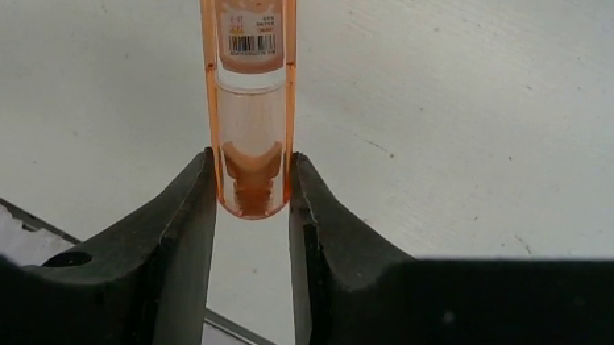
Gripper aimed at the barcode label @ (x=241, y=44), within 0.051 m? Yes or no? Yes.
